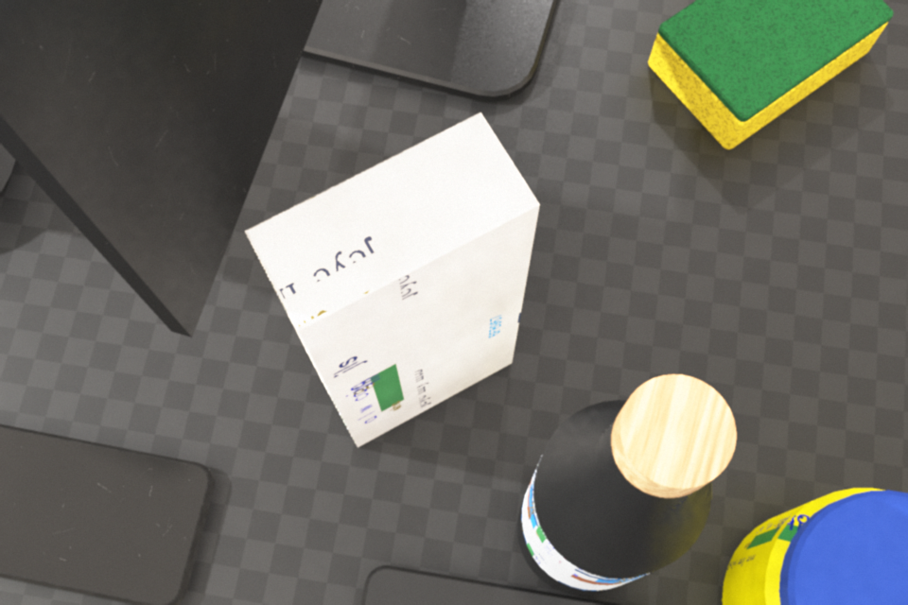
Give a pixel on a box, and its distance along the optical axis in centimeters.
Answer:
[407,275], 32.4 centimeters

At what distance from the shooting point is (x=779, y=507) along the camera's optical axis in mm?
489

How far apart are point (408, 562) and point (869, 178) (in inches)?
12.24

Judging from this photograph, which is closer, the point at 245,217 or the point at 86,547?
the point at 86,547

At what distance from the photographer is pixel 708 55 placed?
1.725ft

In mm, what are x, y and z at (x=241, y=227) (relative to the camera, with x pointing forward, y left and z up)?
(537, 111, 39)

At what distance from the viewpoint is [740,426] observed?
50.2 cm

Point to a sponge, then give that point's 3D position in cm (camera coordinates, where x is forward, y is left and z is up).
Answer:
[759,56], at (52.6, -15.6, 12.5)

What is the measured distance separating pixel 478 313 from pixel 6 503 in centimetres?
25.1

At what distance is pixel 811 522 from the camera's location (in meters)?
0.395

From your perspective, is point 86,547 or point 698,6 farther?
point 698,6

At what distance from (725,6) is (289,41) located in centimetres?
25.3

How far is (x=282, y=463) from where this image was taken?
49.8 cm

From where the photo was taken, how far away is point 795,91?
1.749 feet

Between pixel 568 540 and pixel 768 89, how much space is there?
28.2 centimetres

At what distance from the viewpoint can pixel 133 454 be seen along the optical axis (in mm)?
491

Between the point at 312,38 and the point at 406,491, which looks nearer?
the point at 406,491

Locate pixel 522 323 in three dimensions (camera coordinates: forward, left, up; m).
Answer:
(0.519, -0.034, -0.011)

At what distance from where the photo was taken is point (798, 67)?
0.523 metres
